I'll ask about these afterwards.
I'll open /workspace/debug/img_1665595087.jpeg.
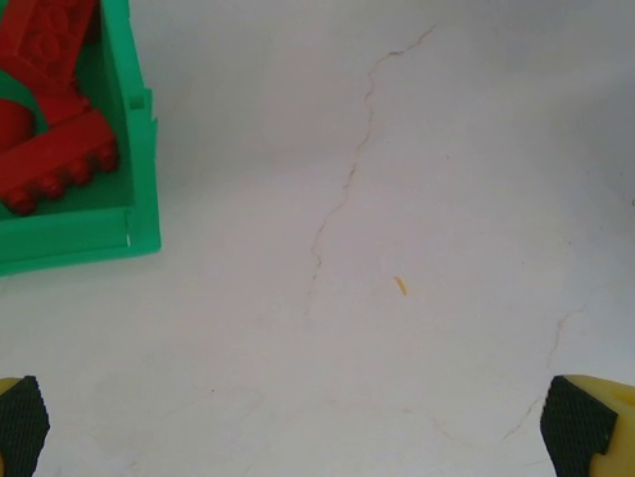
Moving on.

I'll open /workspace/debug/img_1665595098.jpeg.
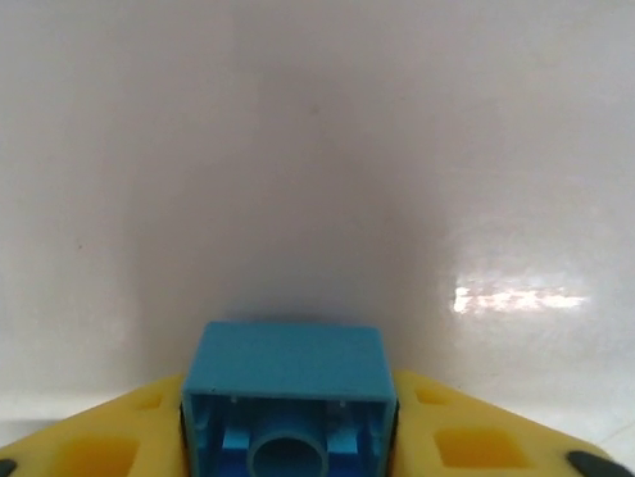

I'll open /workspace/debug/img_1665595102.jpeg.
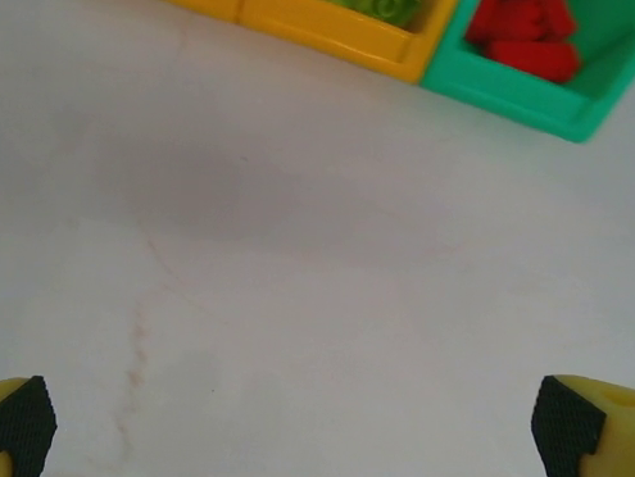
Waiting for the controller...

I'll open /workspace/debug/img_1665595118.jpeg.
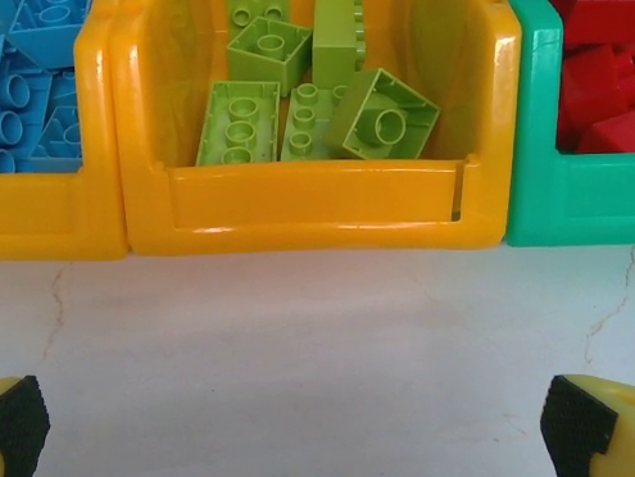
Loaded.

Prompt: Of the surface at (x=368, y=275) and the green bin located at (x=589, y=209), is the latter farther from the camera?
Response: No.

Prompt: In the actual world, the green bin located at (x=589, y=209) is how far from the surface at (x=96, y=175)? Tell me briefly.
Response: Best guess: 15.1 cm.

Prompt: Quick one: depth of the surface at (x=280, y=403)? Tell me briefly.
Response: 15.9 cm, roughly.

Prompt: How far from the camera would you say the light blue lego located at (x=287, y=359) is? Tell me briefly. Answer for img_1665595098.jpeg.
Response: About 8.0 cm from the camera.

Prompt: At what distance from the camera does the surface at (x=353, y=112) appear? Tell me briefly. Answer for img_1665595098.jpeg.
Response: Roughly 8.4 cm.

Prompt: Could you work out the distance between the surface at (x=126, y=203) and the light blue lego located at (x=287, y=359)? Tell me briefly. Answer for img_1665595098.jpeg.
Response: 4.0 cm

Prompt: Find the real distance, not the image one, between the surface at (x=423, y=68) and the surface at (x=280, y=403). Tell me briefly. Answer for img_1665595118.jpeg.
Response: My estimate is 14.7 cm.

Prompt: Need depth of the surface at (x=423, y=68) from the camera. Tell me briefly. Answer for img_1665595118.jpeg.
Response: Maybe 21.4 cm.

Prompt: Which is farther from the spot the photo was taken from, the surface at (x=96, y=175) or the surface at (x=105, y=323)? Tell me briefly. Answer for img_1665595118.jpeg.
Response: The surface at (x=105, y=323) is the more distant one.

